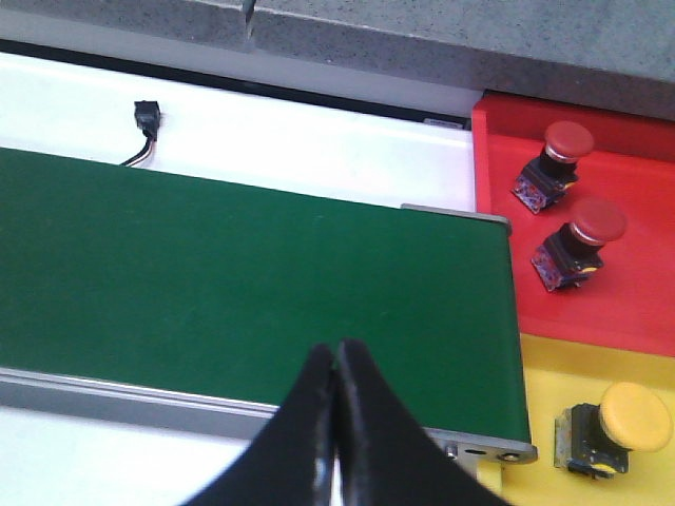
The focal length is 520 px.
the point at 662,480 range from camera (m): 0.337
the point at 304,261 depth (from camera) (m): 0.330
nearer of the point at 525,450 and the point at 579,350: point at 525,450
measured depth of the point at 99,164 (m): 0.356
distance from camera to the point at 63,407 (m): 0.311
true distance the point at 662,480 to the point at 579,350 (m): 0.093
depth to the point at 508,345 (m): 0.309
